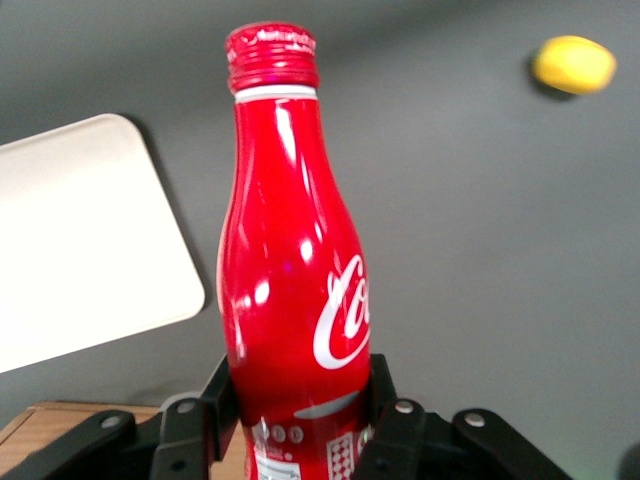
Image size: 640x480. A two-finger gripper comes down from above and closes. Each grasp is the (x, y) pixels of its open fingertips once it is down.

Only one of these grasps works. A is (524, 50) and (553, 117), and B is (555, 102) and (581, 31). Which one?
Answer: B

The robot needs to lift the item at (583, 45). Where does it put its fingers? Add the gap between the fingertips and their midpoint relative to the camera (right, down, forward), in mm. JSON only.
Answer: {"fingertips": [[552, 99], [580, 33]], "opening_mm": 76, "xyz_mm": [285, -205, 450]}

